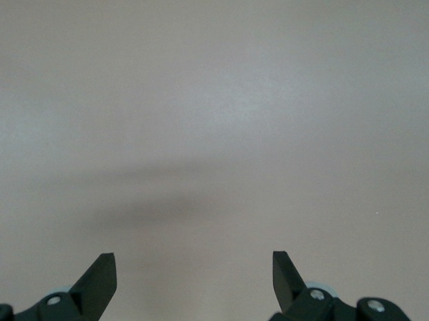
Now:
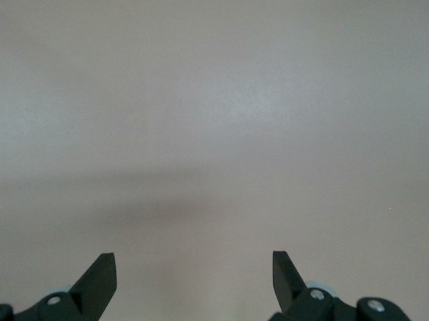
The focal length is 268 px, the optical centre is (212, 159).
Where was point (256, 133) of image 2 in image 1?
[236, 143]
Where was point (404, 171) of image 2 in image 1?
[389, 175]
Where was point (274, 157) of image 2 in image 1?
[255, 167]
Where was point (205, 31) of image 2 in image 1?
[178, 42]
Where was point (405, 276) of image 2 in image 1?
[396, 282]
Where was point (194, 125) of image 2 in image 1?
[171, 138]
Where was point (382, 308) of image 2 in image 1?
on the gripper
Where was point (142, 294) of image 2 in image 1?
[128, 313]
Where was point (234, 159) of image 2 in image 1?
[214, 171]
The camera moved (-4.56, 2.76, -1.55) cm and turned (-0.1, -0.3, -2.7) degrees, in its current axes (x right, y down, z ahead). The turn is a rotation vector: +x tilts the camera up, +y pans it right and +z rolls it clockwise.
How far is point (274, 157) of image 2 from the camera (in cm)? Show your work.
Match in image 1: (255, 167)
Lens distortion: small
Without the rotation = (255, 167) rotated by (0.1, 0.3, 2.7) degrees = (256, 169)
Parallax in x = 256 − 274 = -18 px
Pixels from centre = 256 − 212 = 44 px
Depth = (focal length × move right − pixels from centre × move ahead) / parallax = (268 × (-4.56) − 44 × (-1.55)) / (-18) = (-1222.08 − (-68.2)) / (-18) = -1153.88 / (-18) = 64.1 cm
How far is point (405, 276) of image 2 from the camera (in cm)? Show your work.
Match in image 1: (396, 282)
Lens distortion: small
Without the rotation = (396, 282) rotated by (0.1, 0.3, 2.7) degrees = (392, 290)
Parallax in y = 290 − 276 = 14 px
Pixels from centre = 290 − 159 = 131 px
Depth = (focal length × move down − pixels from centre × move ahead) / parallax = (268 × 2.76 − 131 × (-1.55)) / 14 = (739.68 − (-203.05)) / 14 = 942.73 / 14 = 67.3 cm
